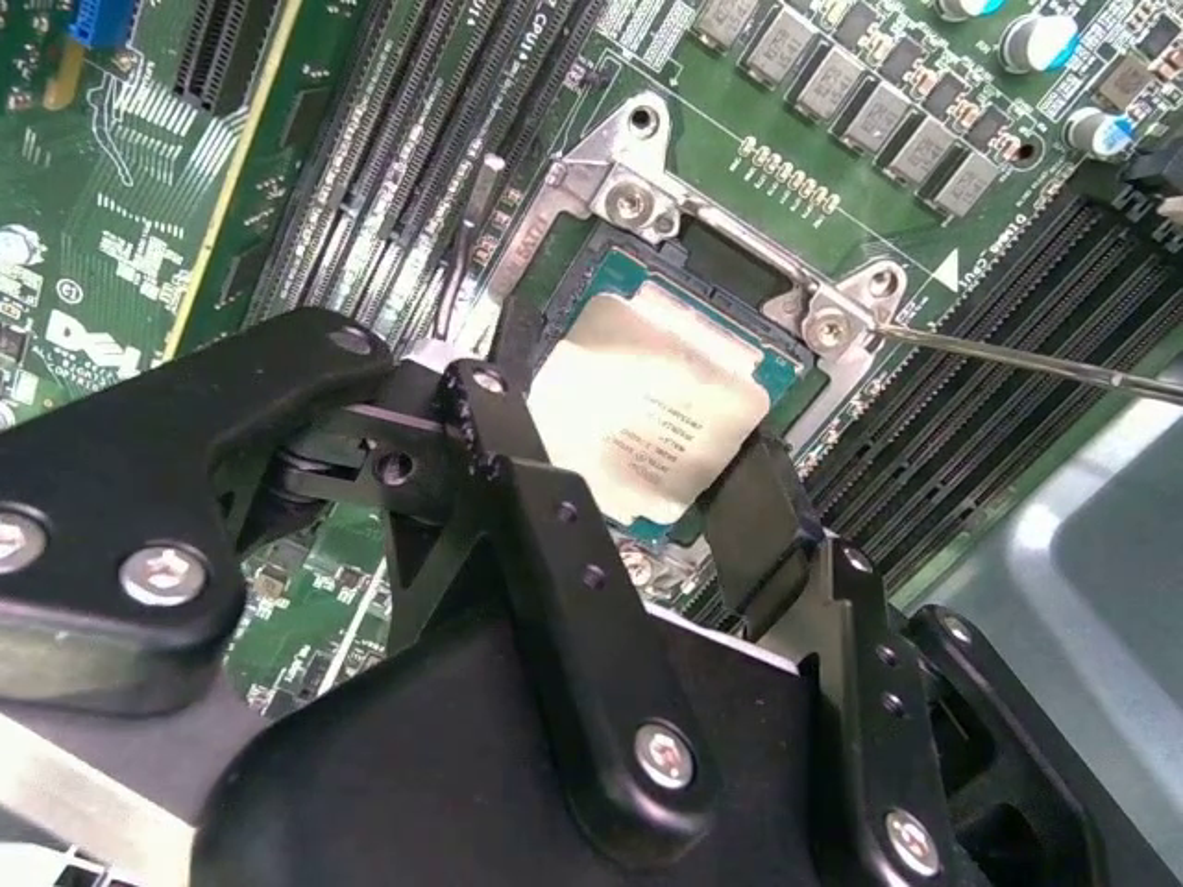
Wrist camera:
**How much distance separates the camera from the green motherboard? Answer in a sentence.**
I'd say 138 mm.

